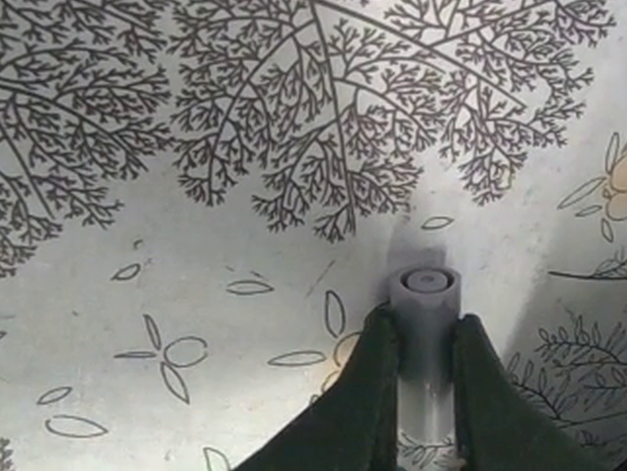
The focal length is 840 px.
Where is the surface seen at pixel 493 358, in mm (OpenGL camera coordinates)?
(26, -18, -117)

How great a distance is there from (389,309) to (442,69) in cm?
4.4

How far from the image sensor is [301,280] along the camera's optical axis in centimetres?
13.9

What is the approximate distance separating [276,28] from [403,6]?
0.02 metres

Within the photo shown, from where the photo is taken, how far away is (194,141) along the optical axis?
0.386 feet

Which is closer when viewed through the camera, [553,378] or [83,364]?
[83,364]

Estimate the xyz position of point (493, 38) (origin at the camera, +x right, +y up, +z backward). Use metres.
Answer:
(0.027, 0.030, -0.124)

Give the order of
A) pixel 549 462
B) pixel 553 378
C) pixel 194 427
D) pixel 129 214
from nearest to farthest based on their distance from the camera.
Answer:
pixel 549 462, pixel 129 214, pixel 194 427, pixel 553 378

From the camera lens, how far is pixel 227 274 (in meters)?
0.13

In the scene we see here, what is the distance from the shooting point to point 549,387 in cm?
18.2

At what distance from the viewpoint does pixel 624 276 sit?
168 mm

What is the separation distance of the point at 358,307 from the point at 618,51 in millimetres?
62

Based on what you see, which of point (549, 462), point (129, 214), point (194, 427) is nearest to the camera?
point (549, 462)

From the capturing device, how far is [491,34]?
12.3 centimetres

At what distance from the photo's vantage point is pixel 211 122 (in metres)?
0.12

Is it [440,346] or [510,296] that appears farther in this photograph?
[510,296]

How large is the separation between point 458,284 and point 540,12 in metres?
0.05

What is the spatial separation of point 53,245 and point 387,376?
1.92 inches

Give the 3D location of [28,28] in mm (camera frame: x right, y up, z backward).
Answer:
(-32, 24, -102)

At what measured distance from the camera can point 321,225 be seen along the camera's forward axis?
13.4 centimetres

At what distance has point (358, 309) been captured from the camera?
0.15m

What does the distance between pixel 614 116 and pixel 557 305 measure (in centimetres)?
4.3
